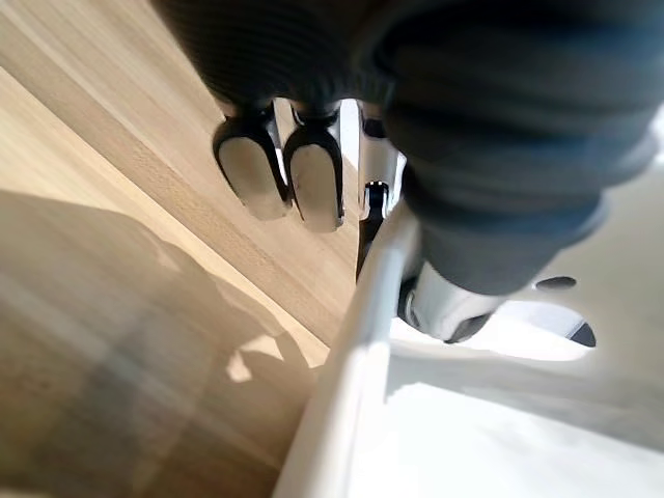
(1) What is the depth value of the point at (160, 74)? Tell me briefly.
Solution: I'd estimate 12.3 centimeters.
(2) What is the depth value of the point at (64, 102)? Tell me briefly.
Solution: I'd estimate 9.5 centimeters.
(3) What is the depth value of the point at (621, 386)? Tell me briefly.
Solution: I'd estimate 20.3 centimeters.
(4) What is the depth value of the point at (174, 482)? Tell me briefly.
Solution: I'd estimate 8.0 centimeters.
(5) What is the depth value of the point at (111, 97)? Tell me briefly.
Solution: I'd estimate 10.6 centimeters.
(6) What is the depth value of the point at (585, 186)? Tell me briefly.
Solution: I'd estimate 5.1 centimeters.
